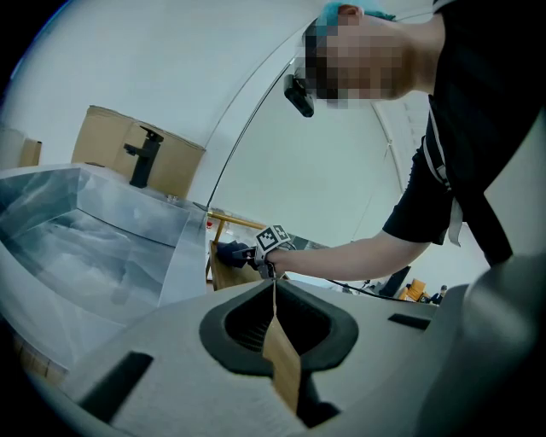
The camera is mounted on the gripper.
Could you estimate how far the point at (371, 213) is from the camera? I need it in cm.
About 175.0 centimetres.
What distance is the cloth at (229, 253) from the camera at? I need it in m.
About 0.436 metres.
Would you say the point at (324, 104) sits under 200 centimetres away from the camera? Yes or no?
Yes.
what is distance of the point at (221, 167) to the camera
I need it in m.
About 0.482 metres.
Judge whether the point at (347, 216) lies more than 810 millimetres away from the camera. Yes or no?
Yes.
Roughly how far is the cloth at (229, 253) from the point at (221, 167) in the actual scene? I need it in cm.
About 33.7 centimetres.
